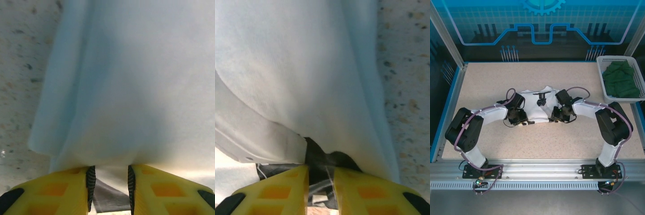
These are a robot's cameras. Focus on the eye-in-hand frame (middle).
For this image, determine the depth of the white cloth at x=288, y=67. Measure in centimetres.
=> 7.6 centimetres
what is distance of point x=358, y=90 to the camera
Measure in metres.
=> 0.072 metres
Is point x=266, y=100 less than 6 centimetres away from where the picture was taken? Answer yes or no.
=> no
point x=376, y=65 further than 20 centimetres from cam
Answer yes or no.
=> no
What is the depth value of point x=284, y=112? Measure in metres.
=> 0.085 metres
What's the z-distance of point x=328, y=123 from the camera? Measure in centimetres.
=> 8.1 centimetres
